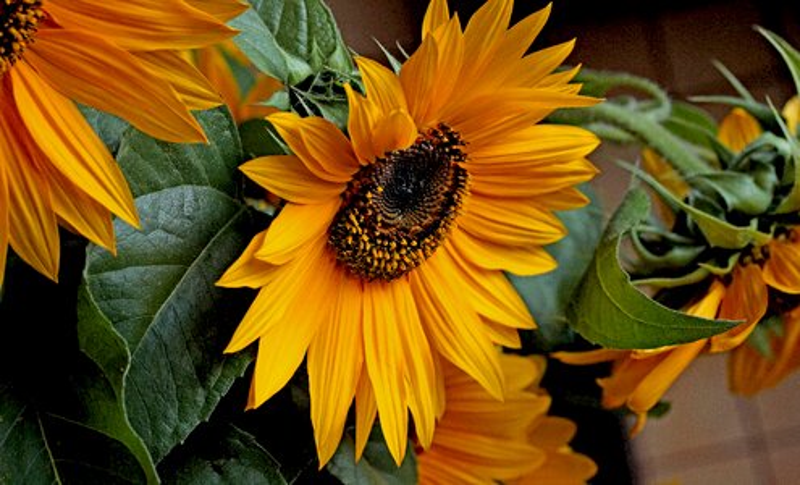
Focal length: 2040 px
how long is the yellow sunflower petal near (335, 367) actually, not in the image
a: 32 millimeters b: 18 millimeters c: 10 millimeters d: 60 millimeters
d
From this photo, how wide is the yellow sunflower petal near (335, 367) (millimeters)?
17 millimeters
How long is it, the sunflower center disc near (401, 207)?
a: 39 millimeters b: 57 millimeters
b
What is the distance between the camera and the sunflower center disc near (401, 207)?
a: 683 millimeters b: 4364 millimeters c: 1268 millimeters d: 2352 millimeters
a
